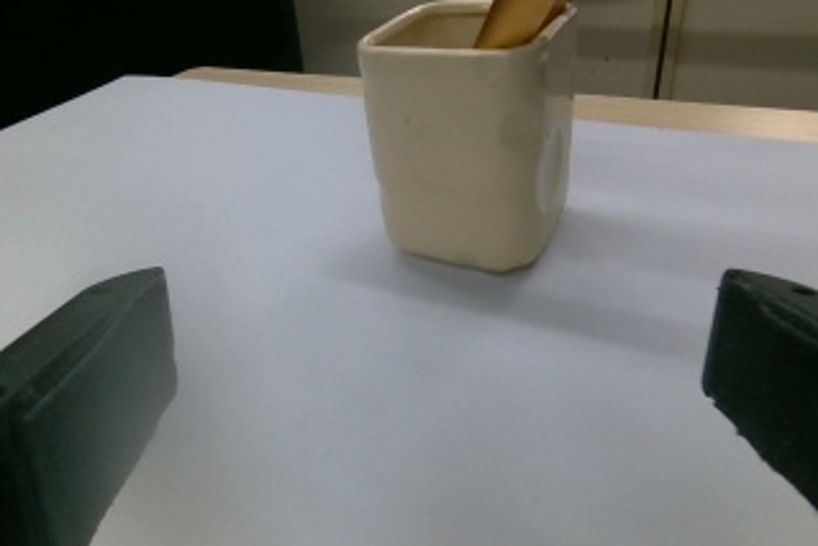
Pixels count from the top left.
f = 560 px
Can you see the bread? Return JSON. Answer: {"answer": false}
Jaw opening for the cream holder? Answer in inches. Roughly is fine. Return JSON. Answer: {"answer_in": 4}
